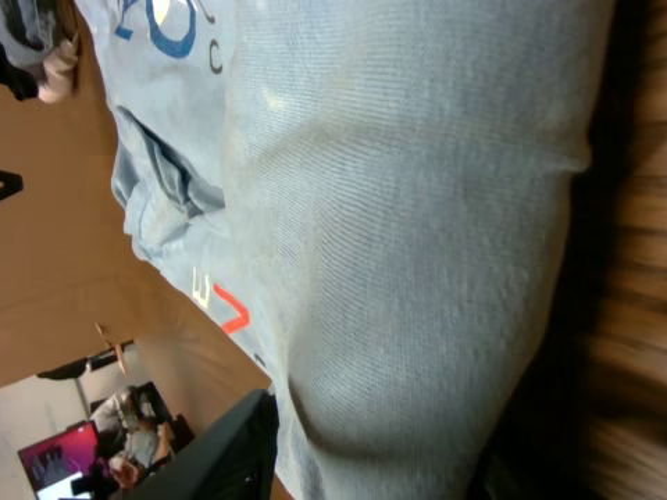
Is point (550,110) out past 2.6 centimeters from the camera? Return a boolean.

True

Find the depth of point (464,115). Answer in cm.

Around 6.5 centimeters.

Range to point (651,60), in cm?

Maybe 6.6 centimeters.

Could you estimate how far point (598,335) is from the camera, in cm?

8.4 centimeters, roughly.

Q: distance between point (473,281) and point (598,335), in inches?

Close to 1.4 inches.

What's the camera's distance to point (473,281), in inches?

2.8 inches, roughly.

